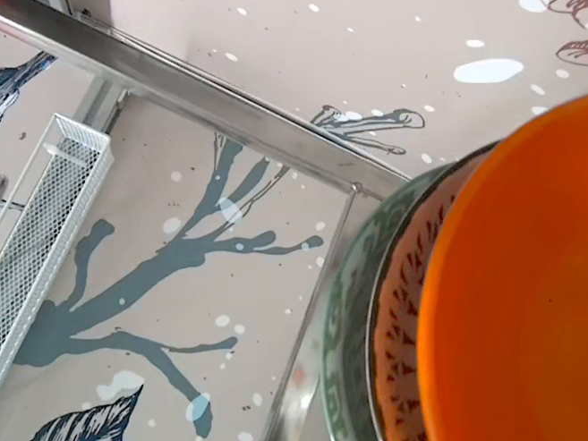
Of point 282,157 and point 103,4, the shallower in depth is point 282,157.
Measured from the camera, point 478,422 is 0.118 m away.
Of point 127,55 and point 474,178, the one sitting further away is point 127,55.
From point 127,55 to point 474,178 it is 0.150 m.
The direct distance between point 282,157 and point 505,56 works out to 0.270 m.
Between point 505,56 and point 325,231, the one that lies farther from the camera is point 325,231.
